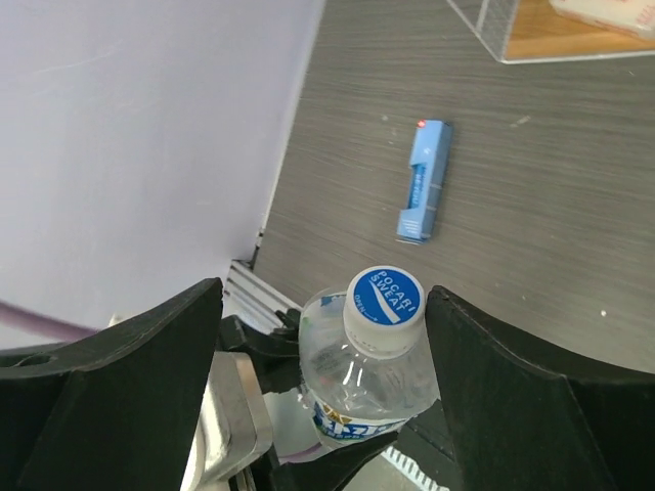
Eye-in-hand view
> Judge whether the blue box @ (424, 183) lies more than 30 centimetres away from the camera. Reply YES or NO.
YES
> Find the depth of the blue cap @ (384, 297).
The blue cap @ (384, 297) is at a depth of 14.6 centimetres.
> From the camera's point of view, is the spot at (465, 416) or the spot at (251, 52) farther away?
Of the pair the spot at (251, 52) and the spot at (465, 416), the one farther out is the spot at (251, 52).
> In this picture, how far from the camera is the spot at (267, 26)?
The spot at (267, 26) appears at a camera distance of 74.8 centimetres.
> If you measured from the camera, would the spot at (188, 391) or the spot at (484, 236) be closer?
Of the two, the spot at (188, 391) and the spot at (484, 236), the one nearest the camera is the spot at (188, 391).
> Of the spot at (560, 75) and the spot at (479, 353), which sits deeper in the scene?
In terms of distance to the camera, between the spot at (560, 75) and the spot at (479, 353) the larger belongs to the spot at (560, 75).
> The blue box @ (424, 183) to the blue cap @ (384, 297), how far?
The distance separating the blue box @ (424, 183) and the blue cap @ (384, 297) is roughly 42.0 centimetres.
